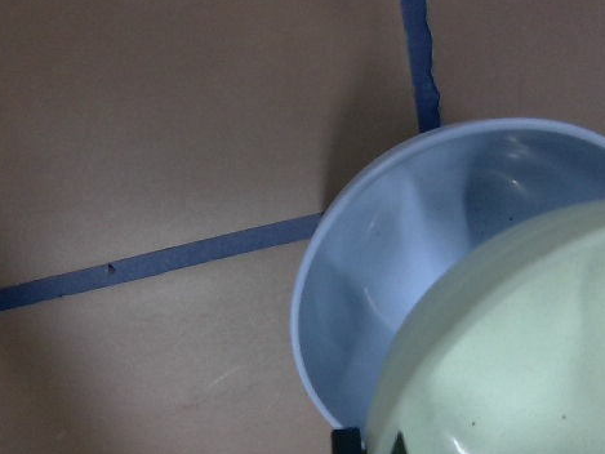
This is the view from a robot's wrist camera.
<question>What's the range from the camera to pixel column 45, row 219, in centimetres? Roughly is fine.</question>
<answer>24</answer>
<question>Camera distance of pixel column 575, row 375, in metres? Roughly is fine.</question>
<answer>0.18</answer>
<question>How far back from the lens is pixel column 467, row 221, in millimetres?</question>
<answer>235</answer>
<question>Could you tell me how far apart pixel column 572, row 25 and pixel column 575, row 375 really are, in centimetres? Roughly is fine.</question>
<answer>13</answer>
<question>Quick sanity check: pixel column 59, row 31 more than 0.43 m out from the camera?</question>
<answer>no</answer>
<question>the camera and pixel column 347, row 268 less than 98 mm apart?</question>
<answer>no</answer>
